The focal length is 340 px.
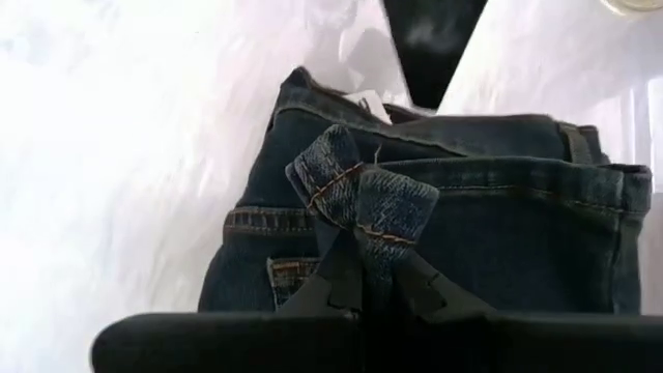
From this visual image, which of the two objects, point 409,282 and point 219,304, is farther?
point 219,304

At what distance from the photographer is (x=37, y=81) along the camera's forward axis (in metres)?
0.189

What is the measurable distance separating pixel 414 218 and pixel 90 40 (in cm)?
22.0

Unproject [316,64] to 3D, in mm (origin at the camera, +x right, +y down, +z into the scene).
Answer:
(-11, -82, 223)

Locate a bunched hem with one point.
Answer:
[362,197]

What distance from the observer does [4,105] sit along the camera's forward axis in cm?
18.4

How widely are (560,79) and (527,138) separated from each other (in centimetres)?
11.7

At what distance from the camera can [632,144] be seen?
242 mm

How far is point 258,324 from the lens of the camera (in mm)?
34

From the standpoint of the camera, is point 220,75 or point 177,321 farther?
point 220,75

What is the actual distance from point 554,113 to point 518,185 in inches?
5.35

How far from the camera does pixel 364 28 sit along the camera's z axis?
0.233m

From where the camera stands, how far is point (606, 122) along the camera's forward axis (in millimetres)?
243

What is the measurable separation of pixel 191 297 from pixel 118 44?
157mm

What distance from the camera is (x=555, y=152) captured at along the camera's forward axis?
0.167 meters

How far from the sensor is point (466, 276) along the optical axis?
13.8 centimetres

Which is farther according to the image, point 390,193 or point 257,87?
point 257,87

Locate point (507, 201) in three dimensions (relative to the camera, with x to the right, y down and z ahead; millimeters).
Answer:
(76, 6, 145)
